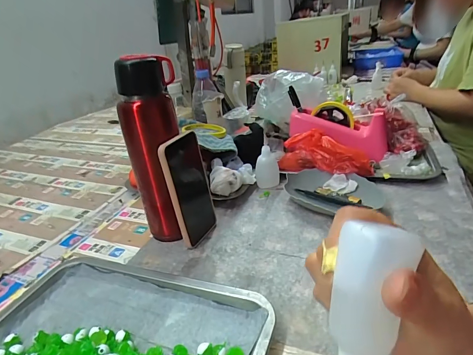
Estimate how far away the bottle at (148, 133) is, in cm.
46.7
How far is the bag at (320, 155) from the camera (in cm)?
60.0
